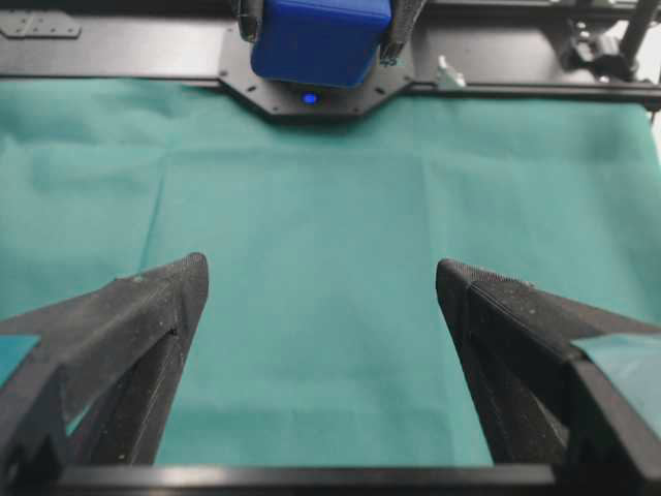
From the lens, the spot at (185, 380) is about 0.48 metres away.
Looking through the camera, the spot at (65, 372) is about 0.09 metres away.
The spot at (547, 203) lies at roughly 0.60 metres from the camera.
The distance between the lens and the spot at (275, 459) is 0.44 metres.
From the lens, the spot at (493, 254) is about 0.56 metres away.
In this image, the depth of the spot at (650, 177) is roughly 0.62 metres.
